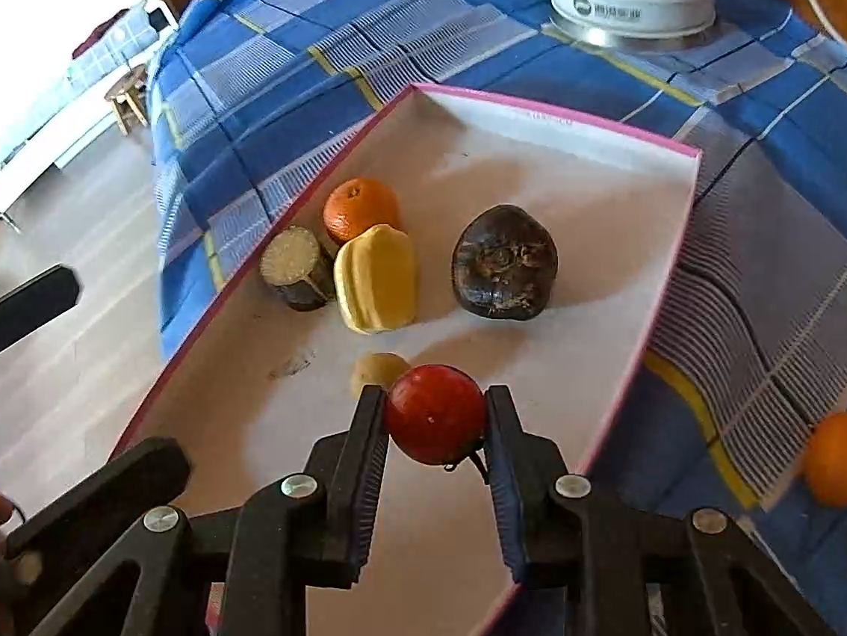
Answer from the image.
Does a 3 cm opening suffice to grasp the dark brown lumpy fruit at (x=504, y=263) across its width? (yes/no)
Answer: no
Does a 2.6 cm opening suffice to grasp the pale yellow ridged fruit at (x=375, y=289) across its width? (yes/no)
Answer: no
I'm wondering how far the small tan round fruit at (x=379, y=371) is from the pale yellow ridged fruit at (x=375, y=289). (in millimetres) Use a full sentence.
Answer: A straight line from the pale yellow ridged fruit at (x=375, y=289) to the small tan round fruit at (x=379, y=371) would be 39 mm long.
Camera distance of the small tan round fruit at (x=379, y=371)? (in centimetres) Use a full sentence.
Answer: From the viewpoint of this photo, the small tan round fruit at (x=379, y=371) is 18.2 cm away.
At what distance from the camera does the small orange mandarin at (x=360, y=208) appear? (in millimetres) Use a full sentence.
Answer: The z-distance from the camera to the small orange mandarin at (x=360, y=208) is 222 mm.
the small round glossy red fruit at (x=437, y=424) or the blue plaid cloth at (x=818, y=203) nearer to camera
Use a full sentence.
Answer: For the small round glossy red fruit at (x=437, y=424) versus the blue plaid cloth at (x=818, y=203), closer to the camera is the small round glossy red fruit.
